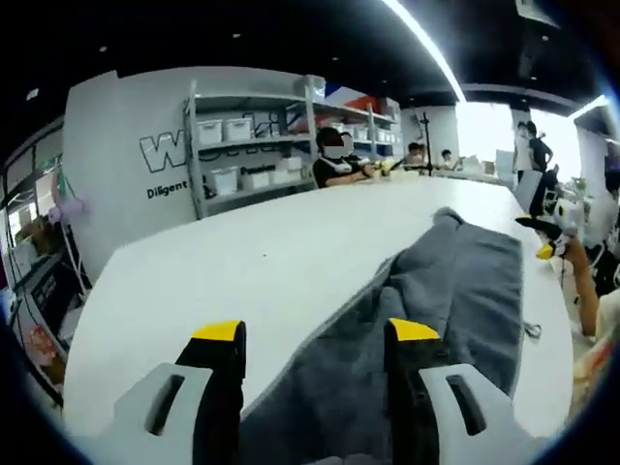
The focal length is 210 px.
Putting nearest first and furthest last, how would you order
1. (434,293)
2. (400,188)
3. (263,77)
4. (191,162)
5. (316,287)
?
(434,293) → (316,287) → (400,188) → (191,162) → (263,77)

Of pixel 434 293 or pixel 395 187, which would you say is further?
pixel 395 187

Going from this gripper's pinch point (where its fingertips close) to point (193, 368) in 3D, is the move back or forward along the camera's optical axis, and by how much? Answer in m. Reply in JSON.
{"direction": "back", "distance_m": 0.057}

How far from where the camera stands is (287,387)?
0.473 feet

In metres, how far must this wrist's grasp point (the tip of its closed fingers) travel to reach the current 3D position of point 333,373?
0.09

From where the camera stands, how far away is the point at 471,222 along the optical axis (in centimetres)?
49.1

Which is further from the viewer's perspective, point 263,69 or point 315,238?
point 263,69

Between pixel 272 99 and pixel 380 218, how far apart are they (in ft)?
7.62

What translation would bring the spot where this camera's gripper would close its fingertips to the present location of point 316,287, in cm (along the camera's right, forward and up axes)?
(0.6, 18.2, -3.3)

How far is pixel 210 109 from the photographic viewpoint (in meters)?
1.99

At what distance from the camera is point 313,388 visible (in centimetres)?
14.1

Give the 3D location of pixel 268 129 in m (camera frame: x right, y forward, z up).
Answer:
(-0.665, 2.721, 1.519)

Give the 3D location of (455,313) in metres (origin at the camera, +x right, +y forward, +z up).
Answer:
(0.177, 0.197, -0.102)

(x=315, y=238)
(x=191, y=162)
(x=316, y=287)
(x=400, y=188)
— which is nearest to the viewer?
(x=316, y=287)

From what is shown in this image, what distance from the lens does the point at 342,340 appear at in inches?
7.66

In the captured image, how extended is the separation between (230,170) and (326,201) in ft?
5.21

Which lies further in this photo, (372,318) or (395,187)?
(395,187)

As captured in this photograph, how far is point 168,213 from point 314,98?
245.6cm

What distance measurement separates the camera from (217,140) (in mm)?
1748

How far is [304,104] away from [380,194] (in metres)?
2.32

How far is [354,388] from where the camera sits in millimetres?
136

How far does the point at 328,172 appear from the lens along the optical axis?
1.60 metres

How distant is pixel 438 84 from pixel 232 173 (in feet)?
15.79

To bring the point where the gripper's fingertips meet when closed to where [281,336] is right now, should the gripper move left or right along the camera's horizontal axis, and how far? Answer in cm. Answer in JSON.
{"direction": "left", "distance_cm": 3.5}

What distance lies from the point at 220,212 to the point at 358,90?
3.98 m

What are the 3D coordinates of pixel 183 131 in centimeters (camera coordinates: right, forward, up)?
(-159.0, 191.7, 123.2)

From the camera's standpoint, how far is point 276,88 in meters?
2.61
